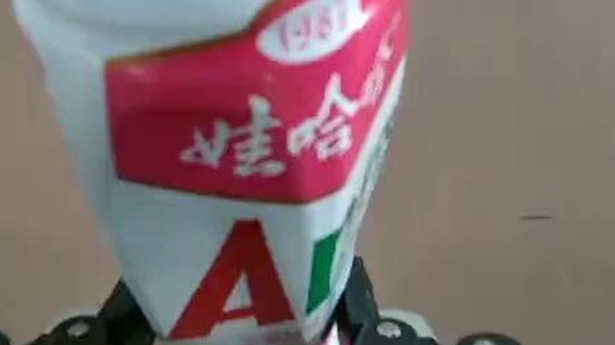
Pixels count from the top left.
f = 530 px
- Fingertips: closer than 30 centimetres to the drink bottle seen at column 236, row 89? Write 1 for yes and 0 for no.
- 1
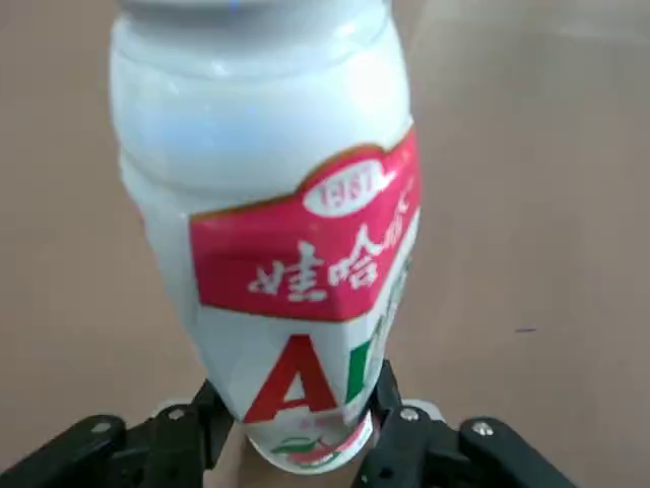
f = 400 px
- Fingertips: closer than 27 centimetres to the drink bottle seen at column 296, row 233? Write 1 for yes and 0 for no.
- 1
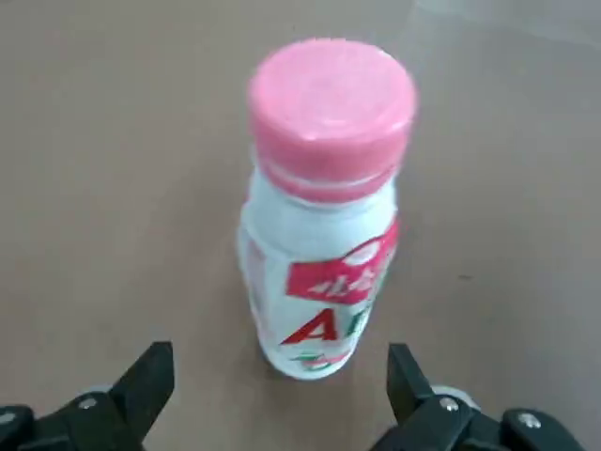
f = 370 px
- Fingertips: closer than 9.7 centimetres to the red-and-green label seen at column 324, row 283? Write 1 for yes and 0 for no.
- 1
